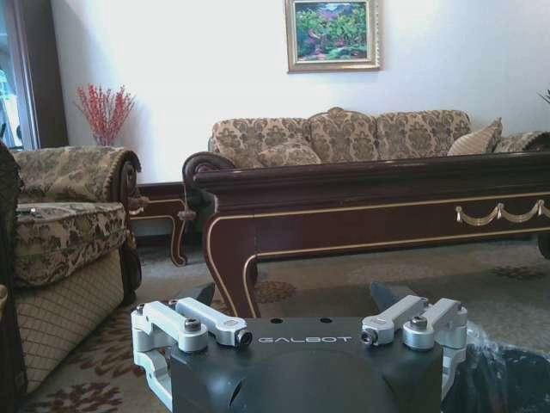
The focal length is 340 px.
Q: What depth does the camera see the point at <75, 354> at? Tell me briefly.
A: Around 0.99 m.
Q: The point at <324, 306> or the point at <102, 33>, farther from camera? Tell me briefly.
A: That's the point at <102, 33>.
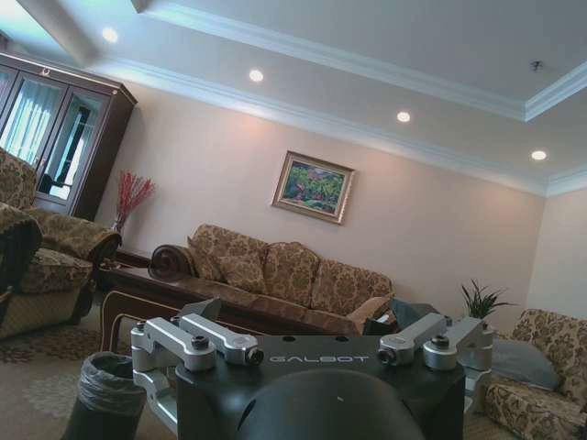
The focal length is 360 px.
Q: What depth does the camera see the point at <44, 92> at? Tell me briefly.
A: Around 3.58 m.
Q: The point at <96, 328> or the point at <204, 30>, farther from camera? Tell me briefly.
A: That's the point at <204, 30>.
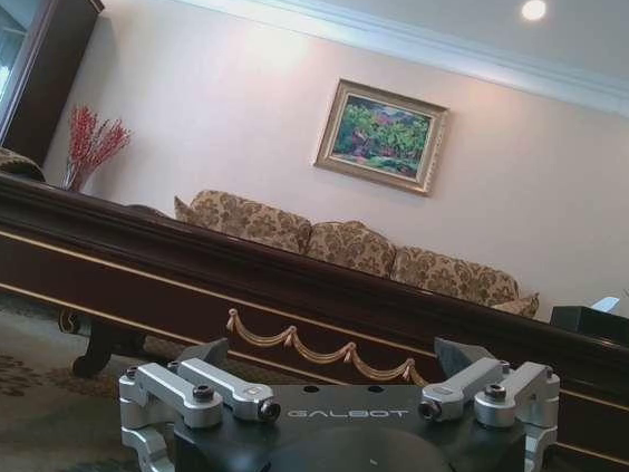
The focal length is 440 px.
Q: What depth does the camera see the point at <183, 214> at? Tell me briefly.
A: Around 2.15 m.
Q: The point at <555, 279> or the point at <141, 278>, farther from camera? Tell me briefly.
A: That's the point at <555, 279>.
